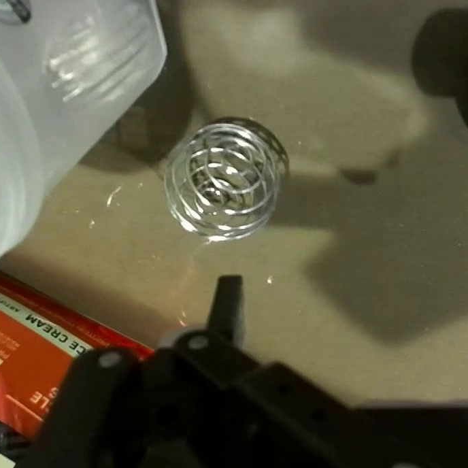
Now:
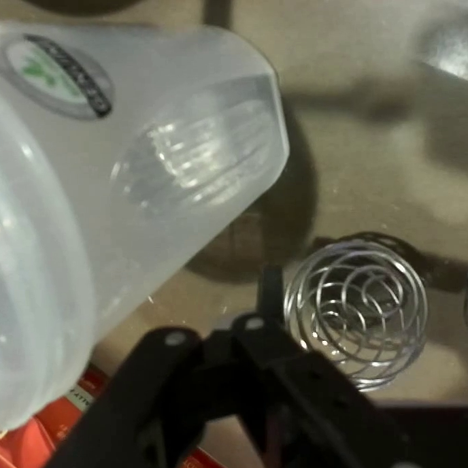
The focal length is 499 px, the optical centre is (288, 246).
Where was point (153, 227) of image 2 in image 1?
[71, 113]
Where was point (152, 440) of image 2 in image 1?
on the gripper
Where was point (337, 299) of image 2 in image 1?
[212, 178]
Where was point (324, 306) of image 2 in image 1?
[203, 184]
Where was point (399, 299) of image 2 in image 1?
[265, 176]
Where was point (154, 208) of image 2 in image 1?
[69, 98]
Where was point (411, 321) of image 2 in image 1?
[275, 193]
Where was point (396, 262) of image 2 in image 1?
[262, 146]
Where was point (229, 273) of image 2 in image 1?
[118, 163]
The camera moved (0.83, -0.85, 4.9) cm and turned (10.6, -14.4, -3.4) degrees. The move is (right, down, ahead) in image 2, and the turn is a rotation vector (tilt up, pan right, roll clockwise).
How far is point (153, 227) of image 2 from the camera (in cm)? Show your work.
Same point in image 1: (71, 113)
Lens distortion: small
Corrected for the turn = (71, 113) rotated by (-10.6, 14.4, 3.4) degrees = (217, 207)
Shift in x = 217 - 153 = 64 px
Pixels from centre = 217 - 288 = -71 px
Depth = (focal length * move right - pixels from centre * move ahead) / shift = (499 * 0.83 - (-71) * 4.9) / 64 = (414.17 - (-347.9)) / 64 = 762.07 / 64 = 11.9 cm
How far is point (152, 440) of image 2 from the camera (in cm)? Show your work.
Same point in image 1: it moves with the camera, so can't triangulate
Depth ~ 8.9 cm
